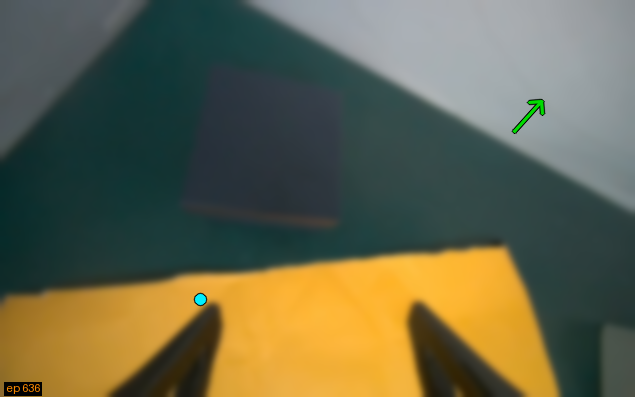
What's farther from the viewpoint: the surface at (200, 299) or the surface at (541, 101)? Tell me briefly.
Farther: the surface at (541, 101)
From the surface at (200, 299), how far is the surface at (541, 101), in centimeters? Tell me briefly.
Roughly 48.6 cm.
